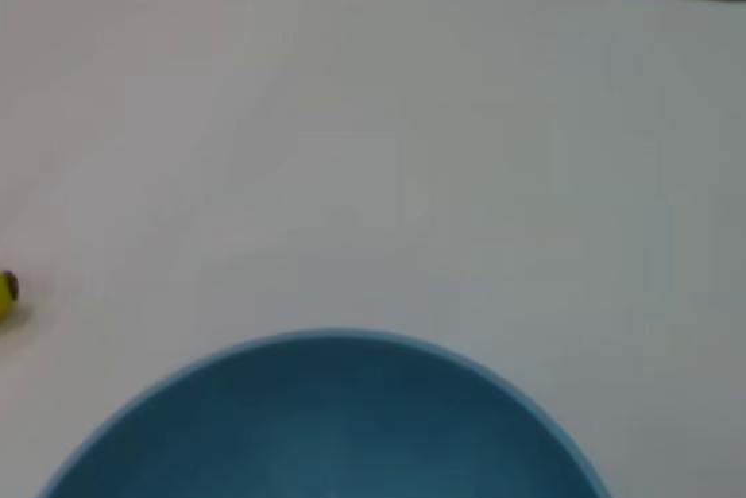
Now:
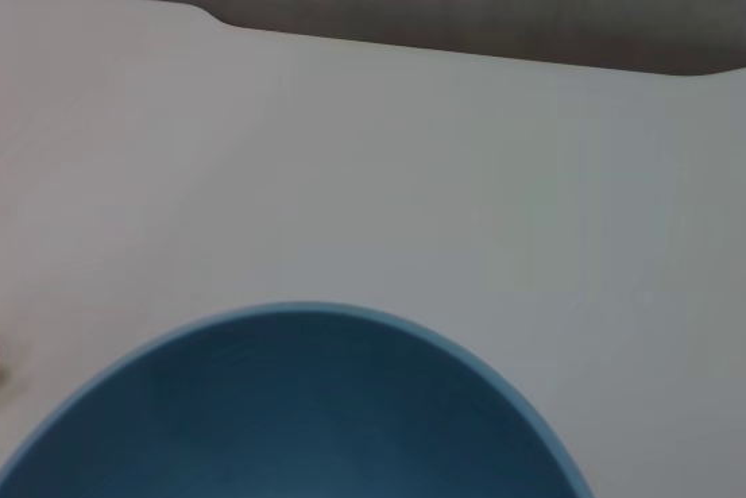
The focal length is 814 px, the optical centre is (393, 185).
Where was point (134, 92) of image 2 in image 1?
[152, 22]
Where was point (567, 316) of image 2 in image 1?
[610, 254]
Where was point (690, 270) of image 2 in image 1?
[742, 206]
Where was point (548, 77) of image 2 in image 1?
[588, 3]
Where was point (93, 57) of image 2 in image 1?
out of view
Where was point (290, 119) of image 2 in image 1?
[315, 49]
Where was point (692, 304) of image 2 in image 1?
[745, 241]
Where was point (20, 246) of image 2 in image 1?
[40, 181]
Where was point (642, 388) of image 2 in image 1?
[692, 329]
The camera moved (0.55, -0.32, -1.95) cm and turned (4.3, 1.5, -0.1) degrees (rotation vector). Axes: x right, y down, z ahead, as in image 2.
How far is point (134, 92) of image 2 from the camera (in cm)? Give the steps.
Match in image 1: (152, 22)
Lens distortion: small
Corrected for the turn = (152, 22) rotated by (-4.3, -1.5, 0.1) degrees = (132, 83)
Parallax in y = 83 - 92 = -9 px, too small to triangulate
Depth by eye: about 53.6 cm
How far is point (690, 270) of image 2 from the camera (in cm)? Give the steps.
Match in image 1: (742, 206)
Lens distortion: small
Corrected for the turn = (742, 206) rotated by (-4.3, -1.5, 0.1) degrees = (719, 267)
Parallax in x = 719 - 690 = 29 px
Pixels from centre = 719 - 393 = 326 px
Depth = (focal length * move right - pixels from centre * move ahead) / parallax = (814 * 0.55 - 326 * (-1.95)) / 29 = (447.7 - (-635.7)) / 29 = 1083.4 / 29 = 37.4 cm
